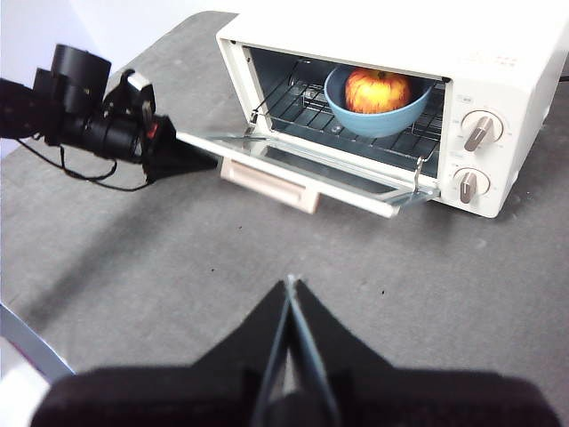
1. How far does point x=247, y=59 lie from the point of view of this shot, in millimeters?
Approximately 505 mm.
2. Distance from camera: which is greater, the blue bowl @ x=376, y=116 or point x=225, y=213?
Point x=225, y=213.
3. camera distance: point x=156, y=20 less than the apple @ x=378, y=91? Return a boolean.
False
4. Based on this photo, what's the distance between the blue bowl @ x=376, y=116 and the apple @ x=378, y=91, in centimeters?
Approximately 3.0 cm.
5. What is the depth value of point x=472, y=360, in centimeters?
Approximately 39.7 cm.
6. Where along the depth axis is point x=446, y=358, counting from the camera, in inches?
Approximately 15.9 in.
